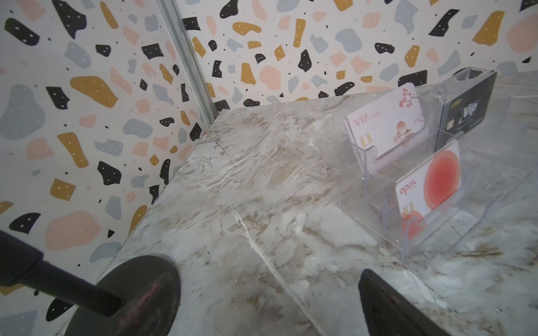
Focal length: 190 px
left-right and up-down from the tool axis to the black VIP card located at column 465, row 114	right: 202 mm and up: 53 mm
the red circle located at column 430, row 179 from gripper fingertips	169 mm
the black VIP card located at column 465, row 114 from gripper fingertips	248 mm
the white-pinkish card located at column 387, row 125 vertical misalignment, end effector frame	up: 46 mm
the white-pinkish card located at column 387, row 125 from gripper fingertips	173 mm
